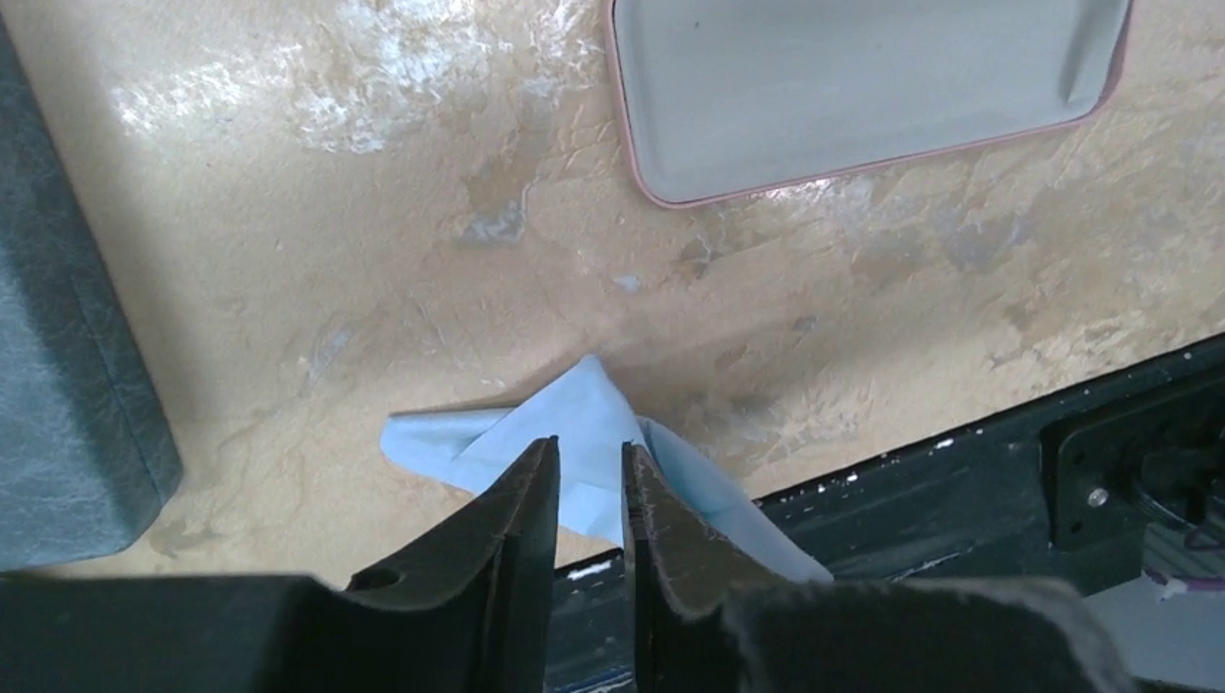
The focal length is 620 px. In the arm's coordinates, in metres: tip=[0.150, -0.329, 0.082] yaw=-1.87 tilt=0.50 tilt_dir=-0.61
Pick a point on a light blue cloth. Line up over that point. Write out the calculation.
Light blue cloth: pixel (461, 446)
Where the gripper would land: (562, 345)
Gap right in the image ≈ -0.037 m
Gap up in the image ≈ -0.036 m
Image right, in the arm's axes = (cos(yaw), sin(yaw)) = (cos(-1.87), sin(-1.87)) = (-0.295, -0.956)
Image up, in the arm's axes = (-sin(yaw), cos(yaw)) = (0.956, -0.295)
Move = gap right × image right + gap up × image up = -0.037 × (-0.295, -0.956) + (-0.036) × (0.956, -0.295) = (-0.024, 0.046) m
Goal = tip + move = (0.150, -0.329) + (-0.024, 0.046) = (0.126, -0.283) m
Distance to move = √((-0.024)² + 0.046²) = 0.052 m
Already lined up (within 0.02 m)? 0.052 ≥ 0.02, so no
